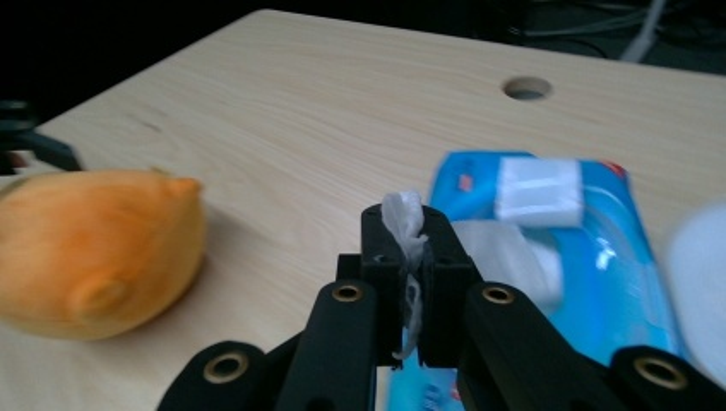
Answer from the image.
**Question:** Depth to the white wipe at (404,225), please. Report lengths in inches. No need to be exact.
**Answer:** roughly 3 in

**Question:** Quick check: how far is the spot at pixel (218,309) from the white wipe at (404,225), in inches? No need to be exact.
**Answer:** roughly 9 in

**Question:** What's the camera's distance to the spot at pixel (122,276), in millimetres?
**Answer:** roughly 217 mm

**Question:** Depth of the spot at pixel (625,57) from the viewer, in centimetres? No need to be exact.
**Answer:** roughly 157 cm

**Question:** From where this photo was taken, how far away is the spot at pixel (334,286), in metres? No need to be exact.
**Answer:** roughly 0.07 m

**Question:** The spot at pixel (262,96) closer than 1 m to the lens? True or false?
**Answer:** true

